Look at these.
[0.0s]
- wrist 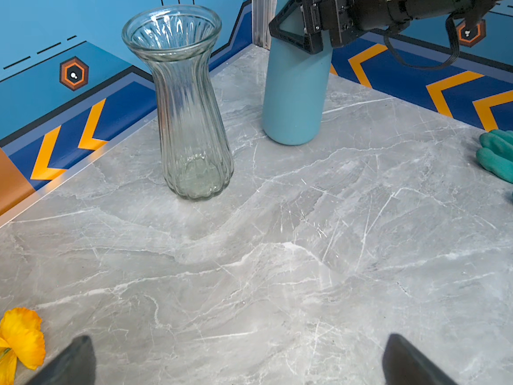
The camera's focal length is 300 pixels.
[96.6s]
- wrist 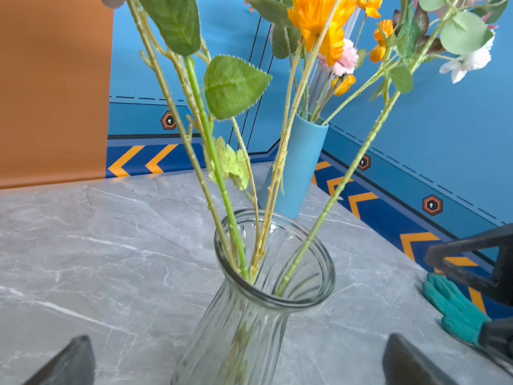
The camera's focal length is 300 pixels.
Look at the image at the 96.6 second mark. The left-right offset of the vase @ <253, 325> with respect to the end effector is 1.3 cm right.
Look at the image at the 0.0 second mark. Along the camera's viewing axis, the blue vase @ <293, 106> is 43.8 cm out.
